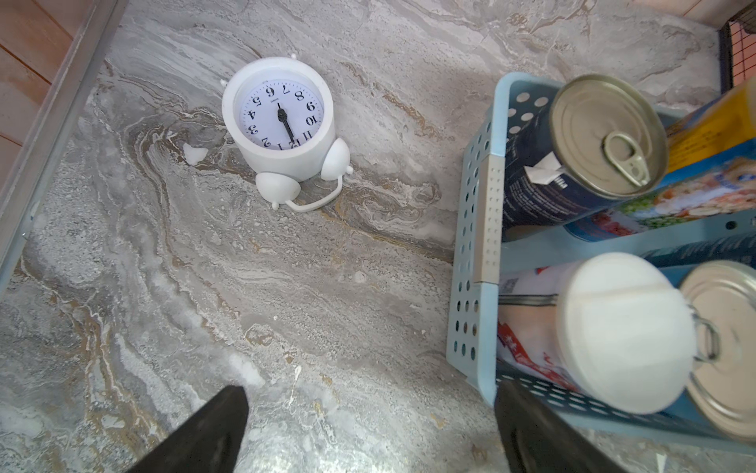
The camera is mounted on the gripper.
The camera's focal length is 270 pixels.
[request] Distance between end-effector fingertips and the white clock @ (278, 123)?
(A) 3 inches (B) 5 inches (C) 8 inches (D) 12 inches
[reply] (C)
